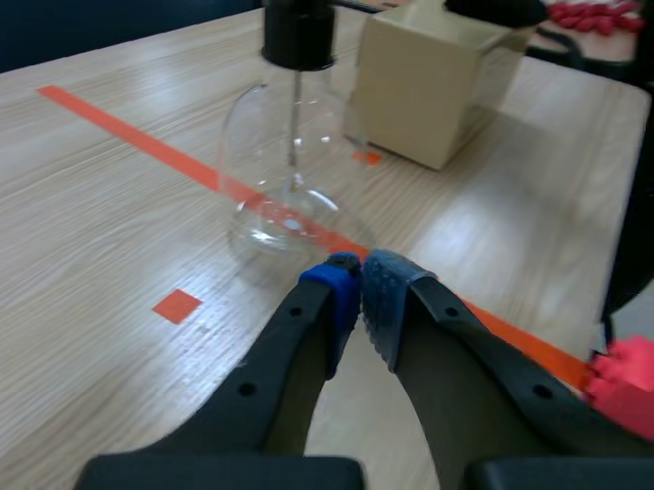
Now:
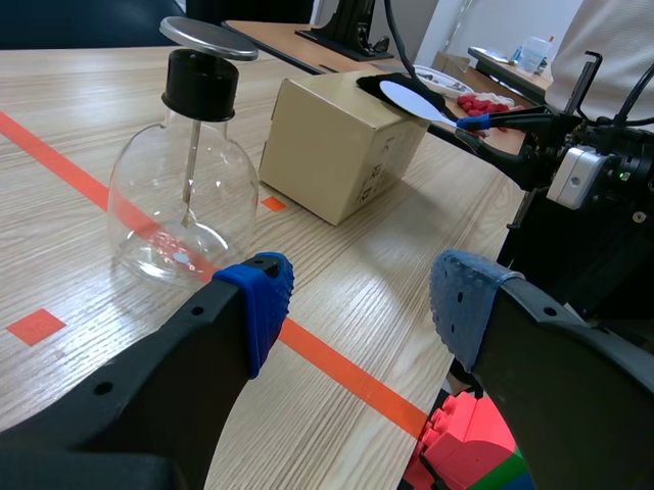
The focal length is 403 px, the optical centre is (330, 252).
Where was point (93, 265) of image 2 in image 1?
[212, 243]
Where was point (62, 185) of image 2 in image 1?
[167, 169]
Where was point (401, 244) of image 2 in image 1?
[514, 181]
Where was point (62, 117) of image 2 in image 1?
[152, 105]
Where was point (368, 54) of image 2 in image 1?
out of view
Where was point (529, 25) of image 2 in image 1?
out of view
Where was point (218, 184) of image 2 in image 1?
[324, 140]
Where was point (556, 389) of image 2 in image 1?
on the gripper
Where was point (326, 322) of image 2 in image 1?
[454, 274]
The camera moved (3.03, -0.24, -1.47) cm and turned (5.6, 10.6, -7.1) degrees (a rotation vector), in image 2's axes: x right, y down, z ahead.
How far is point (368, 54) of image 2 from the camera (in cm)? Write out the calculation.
Same point in image 1: out of view, so can't triangulate
Depth ≈ 101.6 cm
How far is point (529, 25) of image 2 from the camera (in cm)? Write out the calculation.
Same point in image 1: out of view, so can't triangulate
Depth ≈ 277.0 cm
